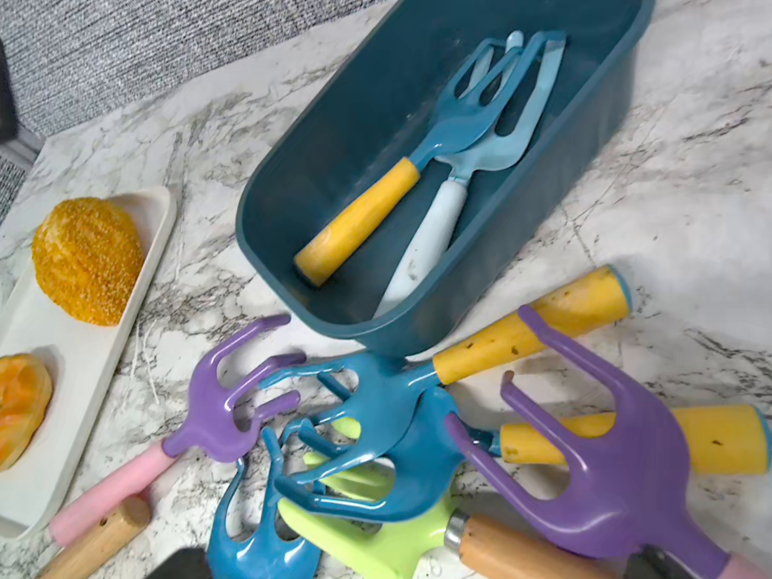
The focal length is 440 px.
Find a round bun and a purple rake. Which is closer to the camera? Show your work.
Round bun: pixel (86, 258), depth ~ 38.0 cm
Purple rake: pixel (614, 464), depth ~ 17.6 cm
Depths: 17.6 < 38.0
Answer: purple rake
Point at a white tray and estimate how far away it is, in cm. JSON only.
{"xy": [76, 353], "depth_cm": 41.7}
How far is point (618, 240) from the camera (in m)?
0.239
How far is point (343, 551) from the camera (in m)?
0.220
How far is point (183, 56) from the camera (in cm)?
51.2
